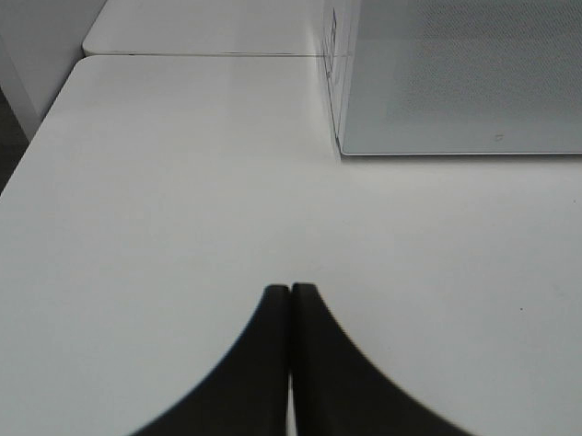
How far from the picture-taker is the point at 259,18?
740 mm

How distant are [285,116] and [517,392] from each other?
38.8 cm

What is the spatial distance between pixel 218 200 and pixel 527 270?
0.310 m

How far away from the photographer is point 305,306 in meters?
0.104

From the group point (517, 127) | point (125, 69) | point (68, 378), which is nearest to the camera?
point (68, 378)

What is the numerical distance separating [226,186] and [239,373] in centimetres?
43.0

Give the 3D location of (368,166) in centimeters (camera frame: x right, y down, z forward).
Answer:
(8.9, -6.0, 52.1)

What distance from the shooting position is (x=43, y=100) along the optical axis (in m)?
0.583

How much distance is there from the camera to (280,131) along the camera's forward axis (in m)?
0.558

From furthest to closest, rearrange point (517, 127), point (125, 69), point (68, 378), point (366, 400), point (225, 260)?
1. point (125, 69)
2. point (517, 127)
3. point (225, 260)
4. point (68, 378)
5. point (366, 400)

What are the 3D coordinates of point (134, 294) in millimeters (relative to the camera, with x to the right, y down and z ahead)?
(-140, 69, 412)

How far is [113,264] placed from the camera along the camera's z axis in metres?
0.432

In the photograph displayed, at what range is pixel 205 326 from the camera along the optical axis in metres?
0.393

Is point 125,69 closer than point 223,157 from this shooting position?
No

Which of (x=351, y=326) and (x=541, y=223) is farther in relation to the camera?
(x=541, y=223)

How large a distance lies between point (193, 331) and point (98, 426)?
95 millimetres

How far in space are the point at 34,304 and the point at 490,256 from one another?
1.376 feet

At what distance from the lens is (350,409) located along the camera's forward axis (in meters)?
0.066

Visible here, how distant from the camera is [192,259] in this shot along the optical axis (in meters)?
0.436

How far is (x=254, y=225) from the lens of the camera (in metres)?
0.464

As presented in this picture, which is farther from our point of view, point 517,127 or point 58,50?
point 58,50

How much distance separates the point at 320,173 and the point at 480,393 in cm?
26.5

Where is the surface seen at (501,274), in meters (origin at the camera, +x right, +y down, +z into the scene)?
(0.196, 0.052, 0.429)
